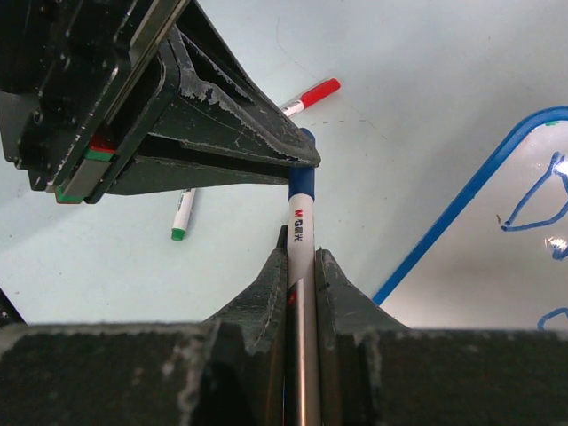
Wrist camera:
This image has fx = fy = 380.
Tell me the distance from the camera to the spot at column 449, row 310.
Answer:
The camera is 20.5 cm from the spot at column 449, row 310.
how far away is the spot at column 47, row 308 from the camera in this shot
Answer:
About 27.9 cm from the camera.
Now determine: the spot at column 344, row 78 or the spot at column 518, row 152, which is farther from the camera?
Answer:
It would be the spot at column 344, row 78.
the depth at the spot at column 341, row 224?
Answer:
The depth is 31.5 cm.
Depth order question: does the spot at column 334, row 74 come after the spot at column 312, row 369 going away from the camera? Write 1 for yes and 0 for no.
Answer:
1
How far are the spot at column 47, row 308 and the spot at column 449, row 310 from each other?
Answer:
Close to 27.0 cm.
